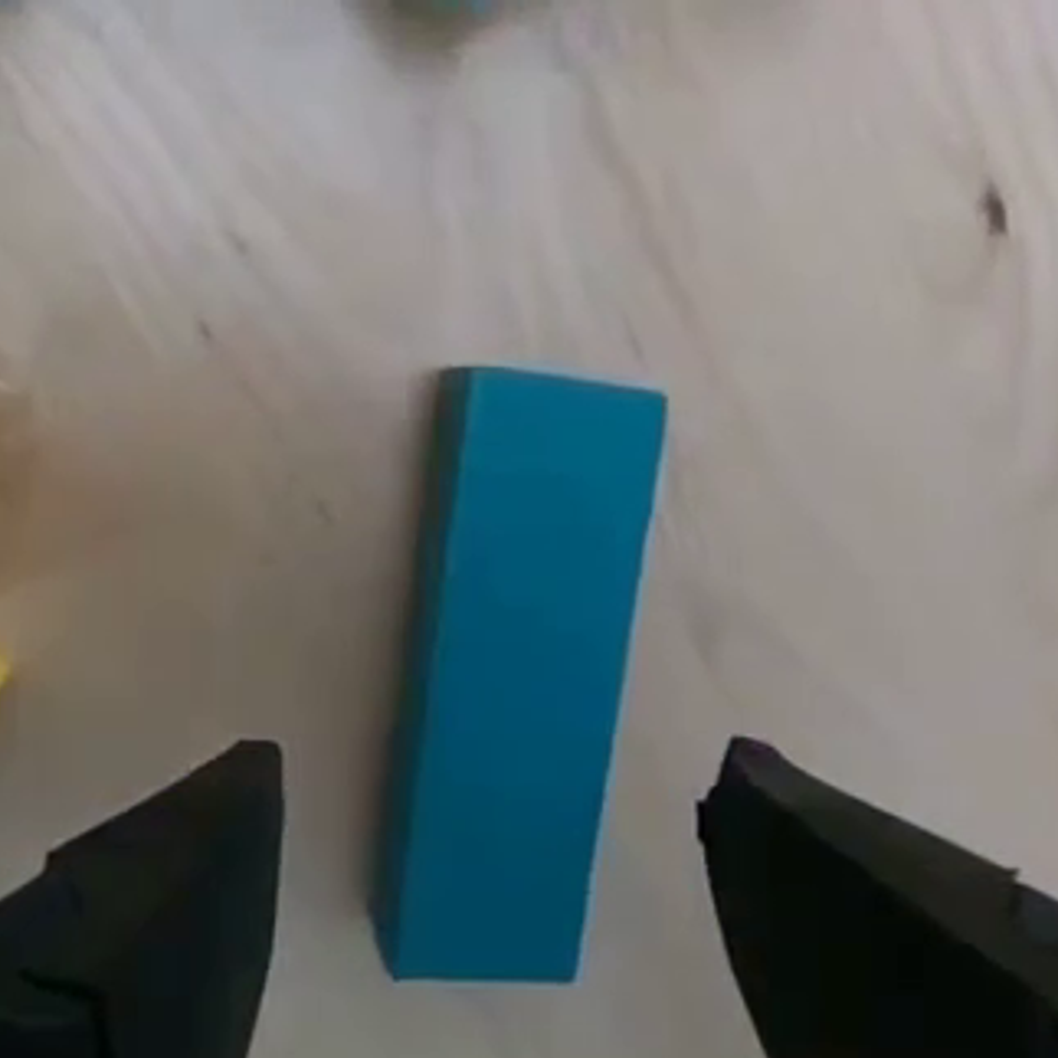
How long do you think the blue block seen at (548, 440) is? 7.1 cm
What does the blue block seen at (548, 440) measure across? 2.5 cm
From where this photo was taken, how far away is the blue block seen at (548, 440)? 11.7 cm
